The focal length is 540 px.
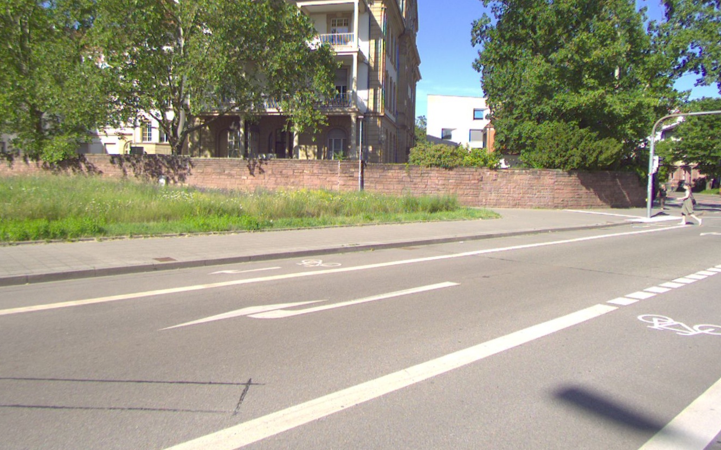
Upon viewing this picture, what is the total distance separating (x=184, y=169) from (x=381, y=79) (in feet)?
58.5

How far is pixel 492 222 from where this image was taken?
64.8 ft

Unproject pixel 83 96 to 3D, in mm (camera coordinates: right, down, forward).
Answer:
(-15101, -6712, 27682)

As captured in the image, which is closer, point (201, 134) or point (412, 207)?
point (412, 207)

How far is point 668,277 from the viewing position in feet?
32.2

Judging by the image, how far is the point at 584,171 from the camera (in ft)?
112

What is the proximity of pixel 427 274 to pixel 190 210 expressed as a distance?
25.9 feet

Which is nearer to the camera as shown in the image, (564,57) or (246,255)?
(246,255)

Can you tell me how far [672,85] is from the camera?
113 ft

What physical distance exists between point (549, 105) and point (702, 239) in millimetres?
18805

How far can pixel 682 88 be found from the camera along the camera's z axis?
3408 cm

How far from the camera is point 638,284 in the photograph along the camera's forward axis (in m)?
9.02

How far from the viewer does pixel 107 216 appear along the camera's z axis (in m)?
13.0

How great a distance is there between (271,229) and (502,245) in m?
6.01

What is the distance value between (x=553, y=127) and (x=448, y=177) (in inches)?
322

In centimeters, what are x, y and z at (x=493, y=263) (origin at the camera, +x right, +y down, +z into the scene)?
(254, 72, 1087)

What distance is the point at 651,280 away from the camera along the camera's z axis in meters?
9.36

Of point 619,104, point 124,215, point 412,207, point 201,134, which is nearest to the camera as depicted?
point 124,215

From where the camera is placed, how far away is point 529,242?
49.2ft

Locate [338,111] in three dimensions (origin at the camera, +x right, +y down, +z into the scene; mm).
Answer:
(-1675, -8115, 39553)

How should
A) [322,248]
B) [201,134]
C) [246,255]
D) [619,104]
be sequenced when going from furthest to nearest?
[201,134]
[619,104]
[322,248]
[246,255]

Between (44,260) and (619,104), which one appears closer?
(44,260)

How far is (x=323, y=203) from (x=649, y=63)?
2791cm
